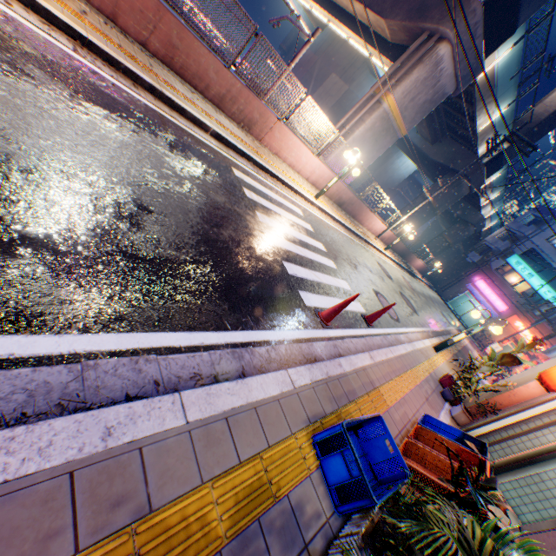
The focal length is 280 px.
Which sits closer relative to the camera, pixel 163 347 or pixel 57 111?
pixel 163 347

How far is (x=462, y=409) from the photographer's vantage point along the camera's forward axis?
21.2 ft

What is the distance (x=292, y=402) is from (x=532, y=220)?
46904 mm

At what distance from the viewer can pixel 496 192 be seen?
29859 mm

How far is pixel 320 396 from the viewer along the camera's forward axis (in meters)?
3.28

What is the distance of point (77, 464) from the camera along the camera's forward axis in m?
1.41

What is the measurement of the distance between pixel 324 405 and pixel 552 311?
1284 inches

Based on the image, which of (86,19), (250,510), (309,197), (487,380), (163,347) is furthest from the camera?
(487,380)

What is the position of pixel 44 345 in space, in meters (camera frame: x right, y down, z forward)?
(-1.51, 0.44, 1.80)

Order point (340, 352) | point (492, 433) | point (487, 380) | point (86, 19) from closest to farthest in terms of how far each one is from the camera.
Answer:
point (340, 352)
point (86, 19)
point (492, 433)
point (487, 380)

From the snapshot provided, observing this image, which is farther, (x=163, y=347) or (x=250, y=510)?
(x=163, y=347)

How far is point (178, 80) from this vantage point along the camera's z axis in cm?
736

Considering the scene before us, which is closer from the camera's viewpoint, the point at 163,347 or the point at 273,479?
the point at 273,479

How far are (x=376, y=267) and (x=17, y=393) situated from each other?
13949 millimetres

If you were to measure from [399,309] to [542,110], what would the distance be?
874 inches

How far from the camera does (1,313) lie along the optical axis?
1.74 meters

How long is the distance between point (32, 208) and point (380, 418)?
400 cm

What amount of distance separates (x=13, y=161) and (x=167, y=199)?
1.63 m

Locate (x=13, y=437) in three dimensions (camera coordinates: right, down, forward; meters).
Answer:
(-1.24, 0.75, 1.30)

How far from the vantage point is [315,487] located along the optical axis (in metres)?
2.41

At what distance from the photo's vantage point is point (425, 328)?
1313cm

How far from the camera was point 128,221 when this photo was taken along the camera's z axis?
3049 mm

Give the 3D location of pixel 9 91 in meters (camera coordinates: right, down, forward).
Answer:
(-2.85, -1.98, 2.96)
